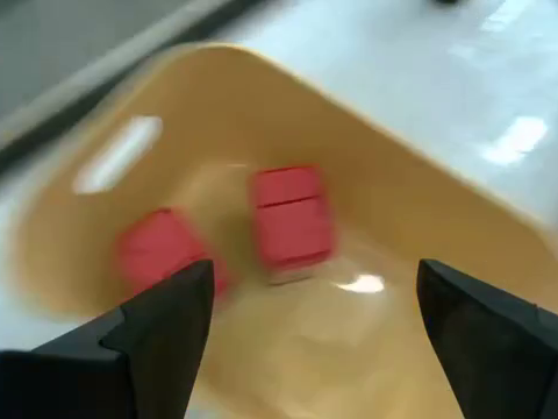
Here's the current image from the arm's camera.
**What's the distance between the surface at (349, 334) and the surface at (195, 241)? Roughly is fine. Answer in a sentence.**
The direct distance between the surface at (349, 334) and the surface at (195, 241) works out to 15 cm.

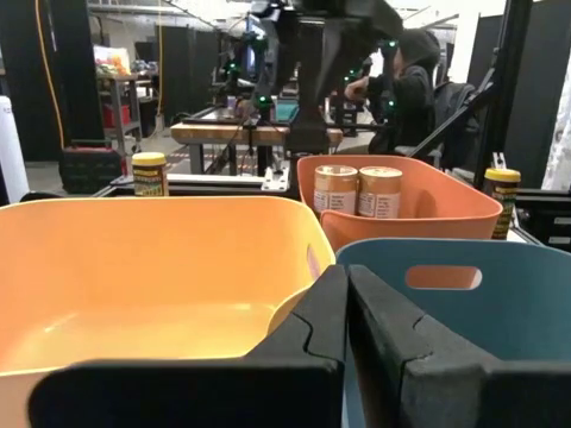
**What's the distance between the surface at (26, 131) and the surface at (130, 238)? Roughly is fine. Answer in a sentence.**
The direct distance between the surface at (26, 131) and the surface at (130, 238) works out to 393 cm.

